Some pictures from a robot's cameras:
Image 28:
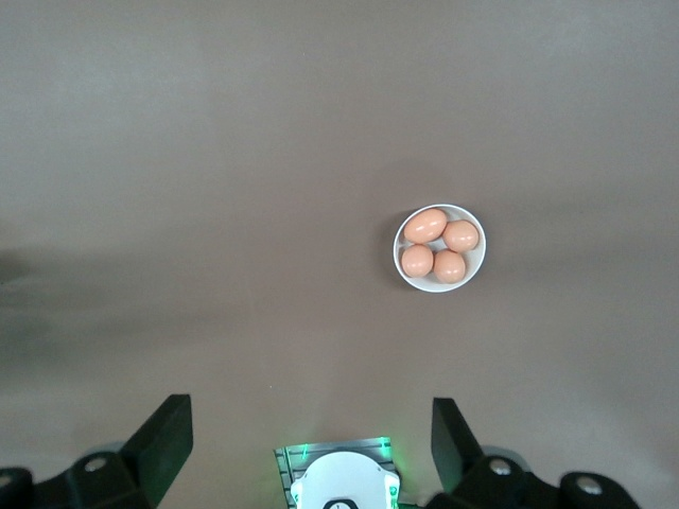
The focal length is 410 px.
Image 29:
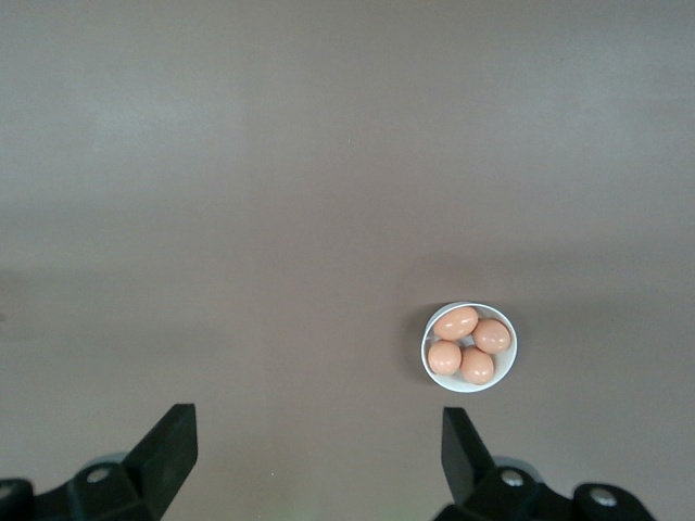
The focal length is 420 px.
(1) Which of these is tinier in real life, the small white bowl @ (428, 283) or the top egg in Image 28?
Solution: top egg
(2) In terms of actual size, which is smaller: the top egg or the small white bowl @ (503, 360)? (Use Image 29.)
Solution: top egg
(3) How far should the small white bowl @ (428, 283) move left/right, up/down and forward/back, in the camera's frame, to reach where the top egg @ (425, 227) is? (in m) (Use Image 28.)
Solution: left: 0.007; up: 0.073; back: 0.020
